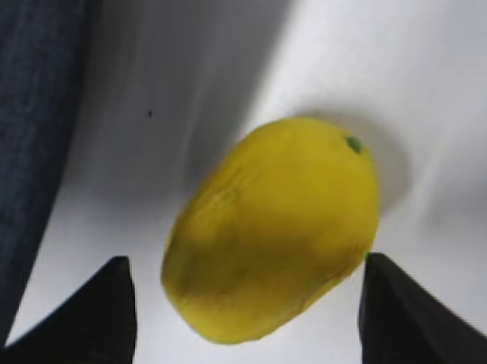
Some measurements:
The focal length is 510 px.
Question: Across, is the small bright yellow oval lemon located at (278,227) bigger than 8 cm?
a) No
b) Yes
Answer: a)

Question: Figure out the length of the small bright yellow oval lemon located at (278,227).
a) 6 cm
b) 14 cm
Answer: a)

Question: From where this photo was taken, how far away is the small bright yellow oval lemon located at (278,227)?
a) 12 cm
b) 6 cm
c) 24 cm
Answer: a)

